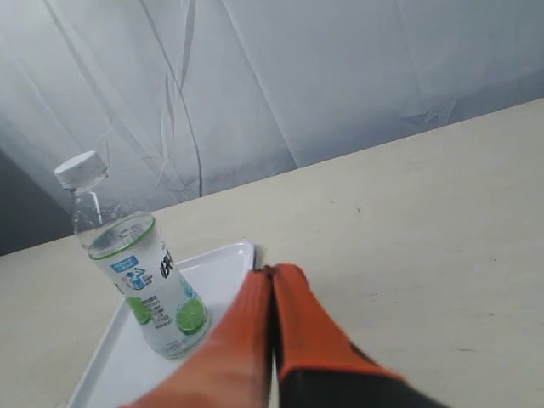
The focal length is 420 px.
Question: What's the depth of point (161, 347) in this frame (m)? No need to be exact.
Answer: Estimated at 0.44 metres.

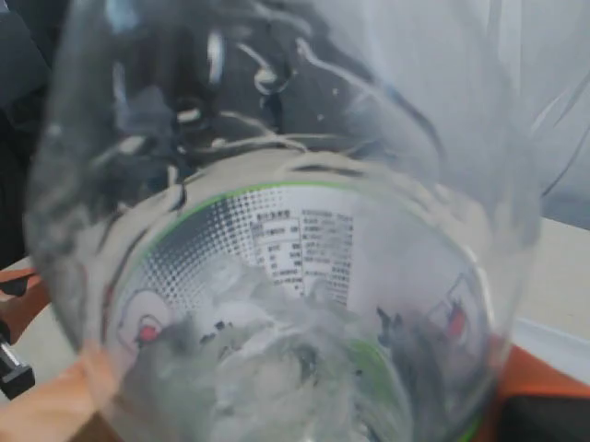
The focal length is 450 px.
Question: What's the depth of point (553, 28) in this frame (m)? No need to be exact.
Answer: Estimated at 0.59 metres.

